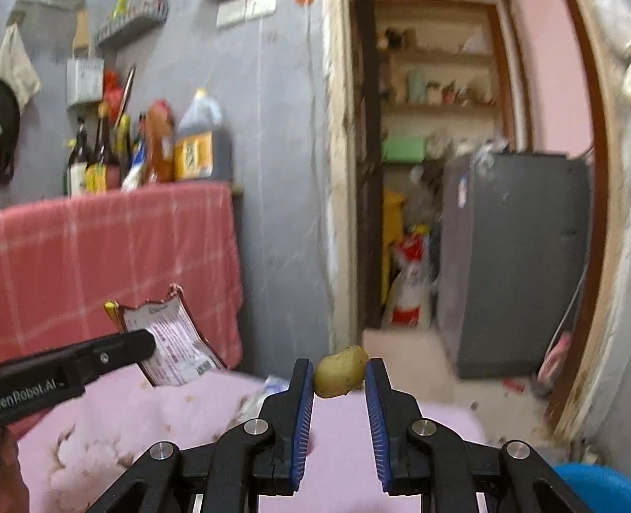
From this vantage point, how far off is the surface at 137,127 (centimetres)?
It's 77 centimetres away.
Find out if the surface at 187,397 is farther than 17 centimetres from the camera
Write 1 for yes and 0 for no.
1
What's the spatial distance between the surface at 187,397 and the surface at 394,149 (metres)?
It's about 1.64 metres.
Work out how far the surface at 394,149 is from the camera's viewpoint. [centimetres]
164 centimetres.
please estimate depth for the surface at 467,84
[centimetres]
The surface at 467,84 sits about 159 centimetres away.
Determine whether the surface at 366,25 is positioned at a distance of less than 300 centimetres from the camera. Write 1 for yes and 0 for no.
1
